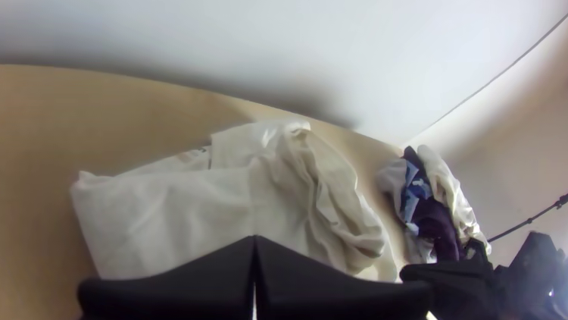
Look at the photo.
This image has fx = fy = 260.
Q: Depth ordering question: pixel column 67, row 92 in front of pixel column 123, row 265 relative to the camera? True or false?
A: False.
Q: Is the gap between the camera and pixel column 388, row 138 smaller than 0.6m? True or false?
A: False.
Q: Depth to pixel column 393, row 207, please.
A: Pixel column 393, row 207 lies at roughly 0.532m from the camera.
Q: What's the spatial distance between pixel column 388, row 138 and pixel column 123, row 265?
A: Between pixel column 388, row 138 and pixel column 123, row 265, the distance is 0.964m.
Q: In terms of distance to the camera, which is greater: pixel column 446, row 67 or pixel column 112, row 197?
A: Seen from the camera, of pixel column 446, row 67 and pixel column 112, row 197 the further one is pixel column 446, row 67.
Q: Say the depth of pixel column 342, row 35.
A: The range from the camera to pixel column 342, row 35 is 0.468m.
